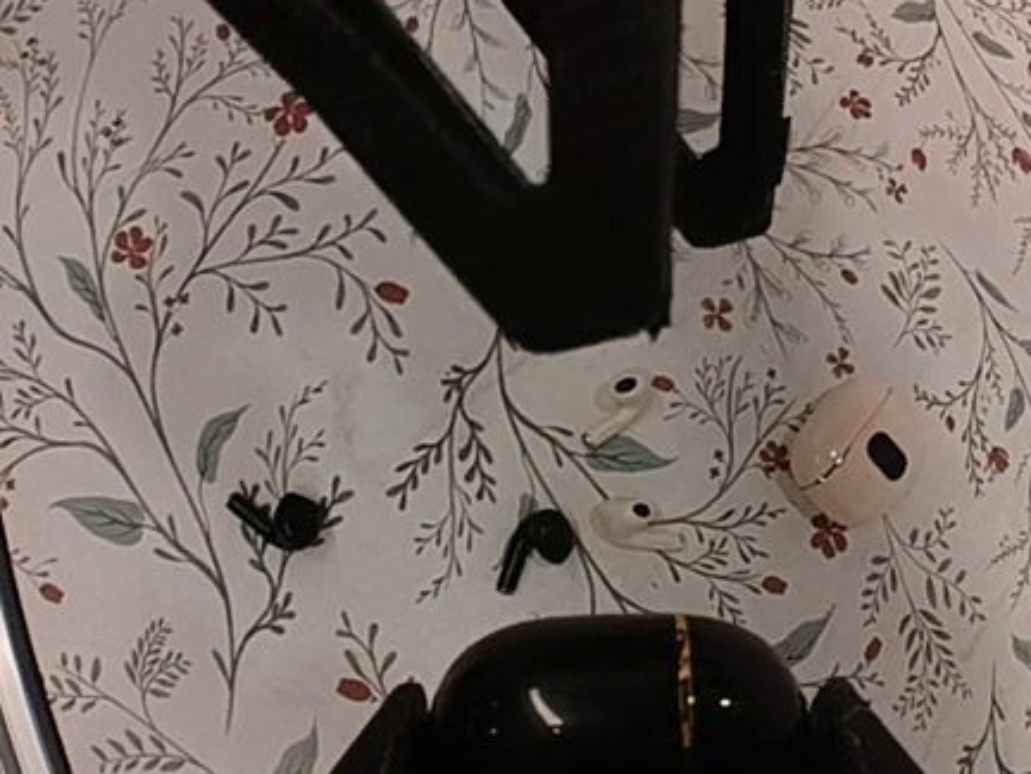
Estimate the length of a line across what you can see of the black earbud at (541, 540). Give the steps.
True size ≈ 2.5 cm
Endpoints: (501, 566), (567, 524)
Size in pixels = √((567 - 501)² + (566 - 524)²) = 78 px
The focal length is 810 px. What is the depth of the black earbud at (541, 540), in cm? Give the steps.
Distance = focal length × true size / size in pixels = 810 × 2.5 / 78 = 26.0 cm
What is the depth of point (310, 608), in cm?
22.9
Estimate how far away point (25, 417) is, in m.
0.220
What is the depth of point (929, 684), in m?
0.275
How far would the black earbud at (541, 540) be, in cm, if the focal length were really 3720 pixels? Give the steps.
Distance = focal length × true size / size in pixels = 3720 × 2.5 / 78 = 119.2 cm
